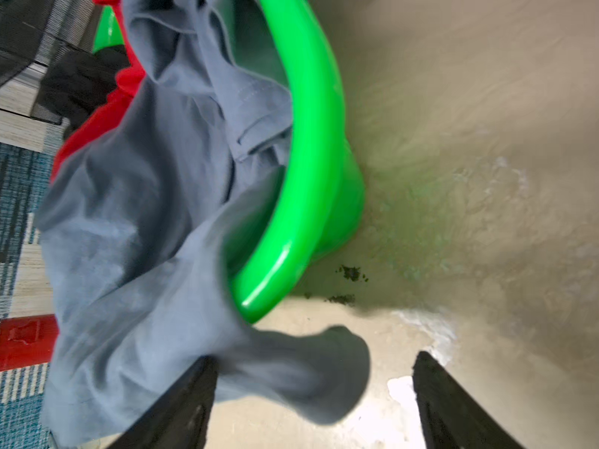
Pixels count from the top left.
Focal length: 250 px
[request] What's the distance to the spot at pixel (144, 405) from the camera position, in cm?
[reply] 12.2
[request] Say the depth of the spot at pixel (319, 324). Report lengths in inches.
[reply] 6.9
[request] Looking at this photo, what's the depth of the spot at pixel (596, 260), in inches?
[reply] 3.6
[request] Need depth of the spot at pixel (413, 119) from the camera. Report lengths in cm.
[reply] 14.4
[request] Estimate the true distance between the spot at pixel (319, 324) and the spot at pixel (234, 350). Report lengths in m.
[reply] 0.103
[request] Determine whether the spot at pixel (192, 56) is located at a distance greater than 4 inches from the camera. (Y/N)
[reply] Y
